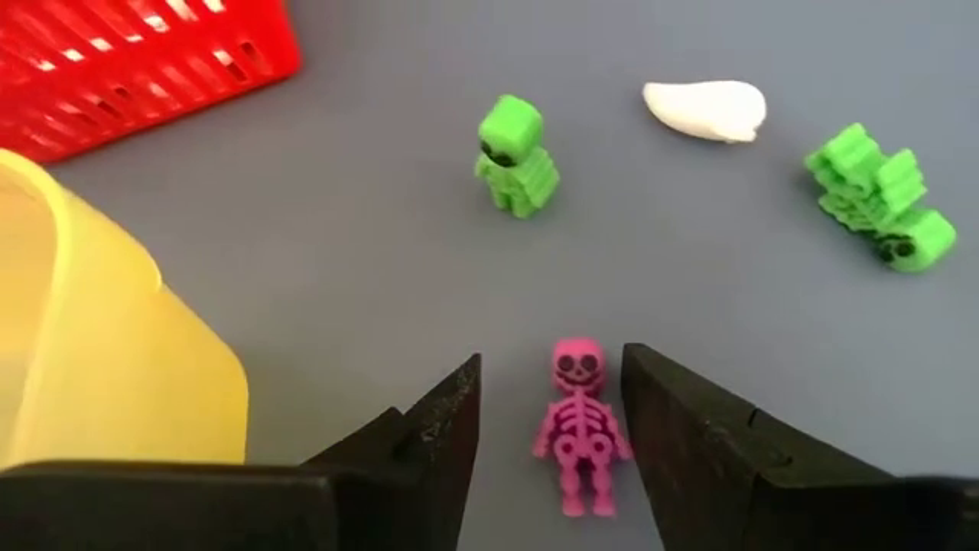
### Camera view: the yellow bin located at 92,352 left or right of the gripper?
Going by the photo, left.

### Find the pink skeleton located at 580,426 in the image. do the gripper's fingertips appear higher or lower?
The gripper's fingertips are higher in the image.

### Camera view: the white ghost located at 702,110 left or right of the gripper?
Going by the photo, right.

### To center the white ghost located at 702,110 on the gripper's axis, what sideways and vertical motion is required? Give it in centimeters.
It's 4.2 cm to the right and 5.3 cm up in the gripper's frame.

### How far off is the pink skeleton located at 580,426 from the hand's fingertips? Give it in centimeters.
Something like 1.6 cm.

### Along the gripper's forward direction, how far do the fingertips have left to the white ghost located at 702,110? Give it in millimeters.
Something like 34 mm.

